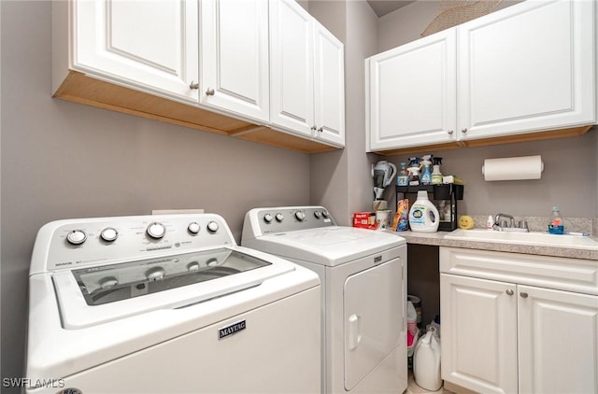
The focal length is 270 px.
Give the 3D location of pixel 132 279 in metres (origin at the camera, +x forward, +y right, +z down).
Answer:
(0.88, -0.54, 0.27)

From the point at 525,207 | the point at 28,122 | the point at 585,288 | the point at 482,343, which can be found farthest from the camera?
the point at 525,207

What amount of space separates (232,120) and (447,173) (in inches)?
70.6

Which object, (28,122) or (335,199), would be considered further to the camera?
(335,199)

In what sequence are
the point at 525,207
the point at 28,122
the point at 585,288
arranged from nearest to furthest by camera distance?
the point at 28,122
the point at 585,288
the point at 525,207

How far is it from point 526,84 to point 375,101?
3.19 feet

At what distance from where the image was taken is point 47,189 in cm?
105

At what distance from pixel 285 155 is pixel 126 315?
1.58 m

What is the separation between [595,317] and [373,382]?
1099mm

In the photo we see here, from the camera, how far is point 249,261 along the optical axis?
1.10 meters

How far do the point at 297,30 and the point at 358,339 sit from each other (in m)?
1.75

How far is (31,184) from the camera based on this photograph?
102 centimetres

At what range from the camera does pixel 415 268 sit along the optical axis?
7.81 ft

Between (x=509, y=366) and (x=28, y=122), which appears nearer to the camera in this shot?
(x=28, y=122)

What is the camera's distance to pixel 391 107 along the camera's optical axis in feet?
7.19

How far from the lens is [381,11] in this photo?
2.49 m

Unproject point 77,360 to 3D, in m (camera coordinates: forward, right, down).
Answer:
(0.49, -0.40, 0.30)

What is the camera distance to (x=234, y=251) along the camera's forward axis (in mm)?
1249

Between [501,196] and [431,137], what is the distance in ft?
2.24

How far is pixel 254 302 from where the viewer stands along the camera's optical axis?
2.58 feet

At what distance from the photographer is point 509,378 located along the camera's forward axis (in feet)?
4.91

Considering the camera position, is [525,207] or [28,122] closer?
[28,122]

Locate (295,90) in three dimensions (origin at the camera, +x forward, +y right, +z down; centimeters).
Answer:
(164, -2, -65)
